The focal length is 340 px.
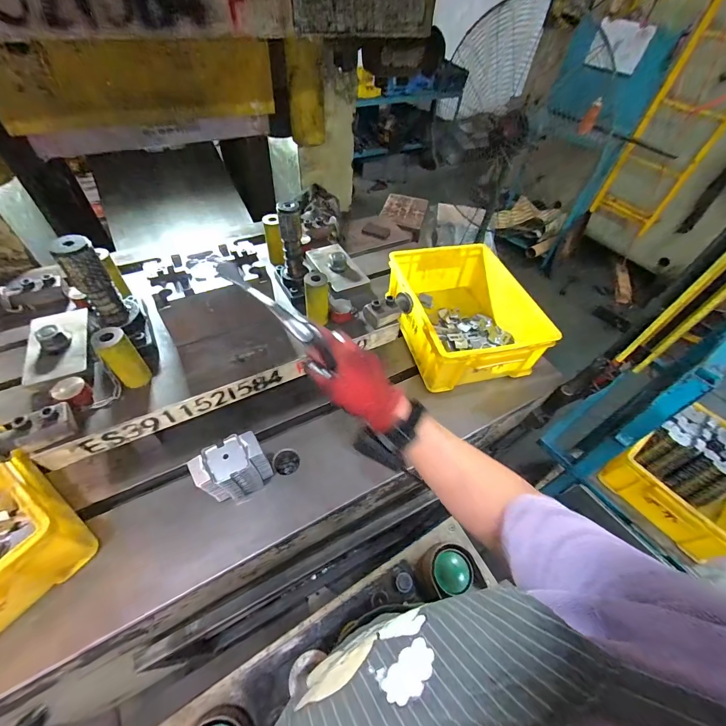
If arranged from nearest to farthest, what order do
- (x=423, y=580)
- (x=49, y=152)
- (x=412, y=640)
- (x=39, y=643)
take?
(x=412, y=640) < (x=49, y=152) < (x=39, y=643) < (x=423, y=580)

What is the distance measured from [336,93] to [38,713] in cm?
116.5

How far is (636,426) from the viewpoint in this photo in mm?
720

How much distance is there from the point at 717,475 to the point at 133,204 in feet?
6.237

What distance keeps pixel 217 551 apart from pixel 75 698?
103.6cm

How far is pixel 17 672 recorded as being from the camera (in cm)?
42.3

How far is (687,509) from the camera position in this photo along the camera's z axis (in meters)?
0.742

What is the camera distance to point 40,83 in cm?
28.0

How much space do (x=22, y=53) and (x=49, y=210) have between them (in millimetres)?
1436

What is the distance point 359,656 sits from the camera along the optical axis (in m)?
0.287

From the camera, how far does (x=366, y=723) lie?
23.5cm

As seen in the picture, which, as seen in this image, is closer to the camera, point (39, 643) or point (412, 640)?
point (412, 640)

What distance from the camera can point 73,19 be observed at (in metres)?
0.249

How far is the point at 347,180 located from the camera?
1040 millimetres

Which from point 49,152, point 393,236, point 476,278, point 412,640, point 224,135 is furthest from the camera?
point 393,236

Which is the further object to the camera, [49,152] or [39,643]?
[39,643]

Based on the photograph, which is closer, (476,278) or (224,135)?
(224,135)

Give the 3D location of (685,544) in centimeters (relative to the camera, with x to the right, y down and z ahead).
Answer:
(74.5, 41.9, 78.2)

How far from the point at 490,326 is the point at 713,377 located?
40.2cm

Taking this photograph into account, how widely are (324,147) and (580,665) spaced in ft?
3.649

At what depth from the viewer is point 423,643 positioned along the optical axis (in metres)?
0.264

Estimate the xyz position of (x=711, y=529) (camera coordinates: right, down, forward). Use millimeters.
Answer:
(741, 355, 720)

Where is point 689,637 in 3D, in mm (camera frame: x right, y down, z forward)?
(175, 147, 182)
